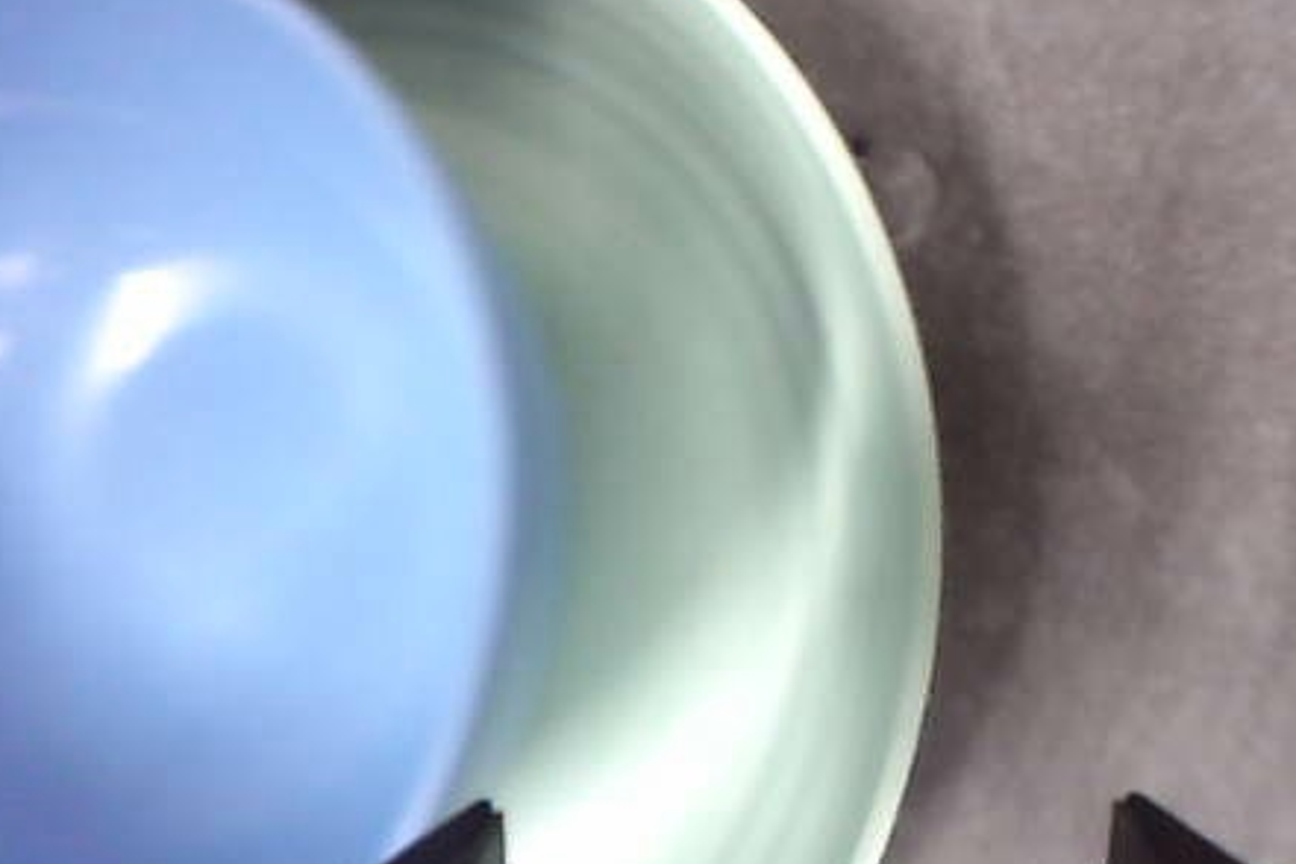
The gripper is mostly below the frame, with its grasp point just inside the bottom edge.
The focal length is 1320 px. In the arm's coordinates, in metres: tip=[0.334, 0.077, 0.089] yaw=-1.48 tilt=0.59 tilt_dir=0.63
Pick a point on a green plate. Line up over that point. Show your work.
Green plate: at (715, 692)
Where the gripper would land: (903, 811)
Gap right in the picture ≈ -0.031 m
Gap up in the picture ≈ 0.014 m
Picture right, in the arm's axes = (cos(yaw), sin(yaw)) = (cos(-1.48), sin(-1.48)) = (0.091, -0.996)
Picture up, in the arm's axes = (-sin(yaw), cos(yaw)) = (0.996, 0.091)
Move = gap right × picture right + gap up × picture up = -0.031 × (0.091, -0.996) + 0.014 × (0.996, 0.091) = (0.011, 0.032) m
Target = tip + move = (0.334, 0.077) + (0.011, 0.032) = (0.345, 0.109) m
Length of the move = √(0.011² + 0.032²) = 0.034 m
Lined up before the move (within 0.02 m)? 0.034 ≥ 0.02, so no
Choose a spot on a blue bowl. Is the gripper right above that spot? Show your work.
Blue bowl: at (186, 442)
Where the gripper would land: (903, 811)
Gap right in the picture ≈ -0.120 m
Gap up in the picture ≈ 0.052 m
Picture right, in the arm's axes = (cos(yaw), sin(yaw)) = (cos(-1.48), sin(-1.48)) = (0.091, -0.996)
Picture up, in the arm's axes = (-sin(yaw), cos(yaw)) = (0.996, 0.091)
Move = gap right × picture right + gap up × picture up = -0.120 × (0.091, -0.996) + 0.052 × (0.996, 0.091) = (0.041, 0.124) m
Target = tip + move = (0.334, 0.077) + (0.041, 0.124) = (0.375, 0.201) m
Length of the move = √(0.041² + 0.124²) = 0.131 m
Lined up (within 0.02 m)? 0.131 ≥ 0.02, so no
